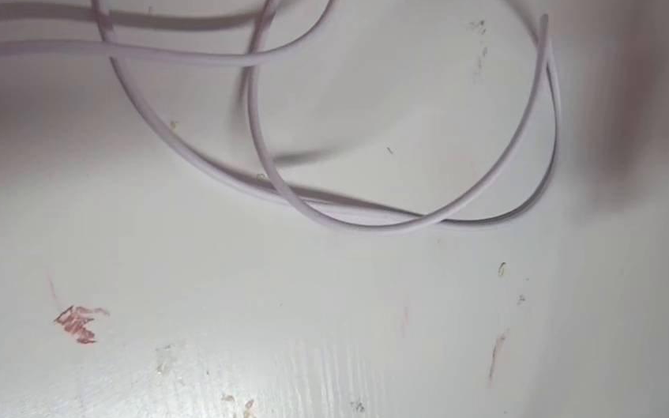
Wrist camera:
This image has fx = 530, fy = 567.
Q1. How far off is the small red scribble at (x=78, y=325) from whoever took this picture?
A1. 17.9 centimeters

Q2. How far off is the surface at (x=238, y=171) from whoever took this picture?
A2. 21.3 centimeters

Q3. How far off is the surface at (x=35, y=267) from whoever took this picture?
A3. 17.0 centimeters

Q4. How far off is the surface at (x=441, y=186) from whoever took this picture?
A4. 28.3 centimeters

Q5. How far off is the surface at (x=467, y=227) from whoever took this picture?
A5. 29.6 centimeters

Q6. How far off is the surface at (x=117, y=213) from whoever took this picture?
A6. 18.5 centimeters

